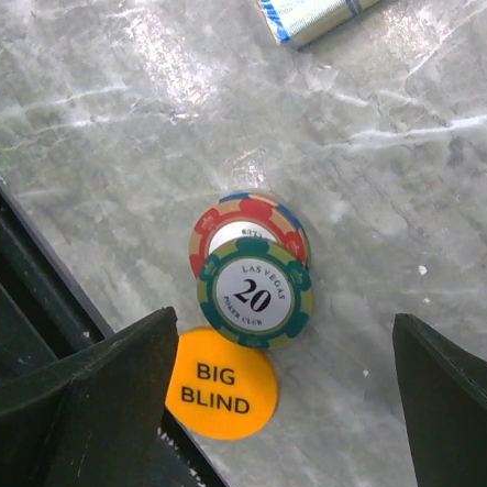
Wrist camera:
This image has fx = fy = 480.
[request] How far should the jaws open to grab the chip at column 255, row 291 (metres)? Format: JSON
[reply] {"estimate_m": 0.039}
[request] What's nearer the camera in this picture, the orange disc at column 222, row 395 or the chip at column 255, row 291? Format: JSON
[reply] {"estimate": "chip"}
